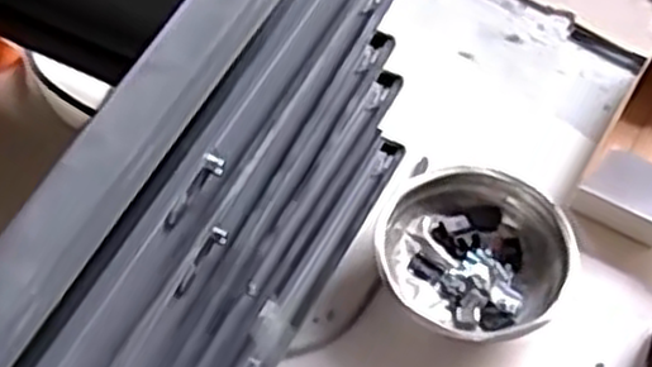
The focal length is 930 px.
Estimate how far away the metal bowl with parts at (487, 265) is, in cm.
89.5
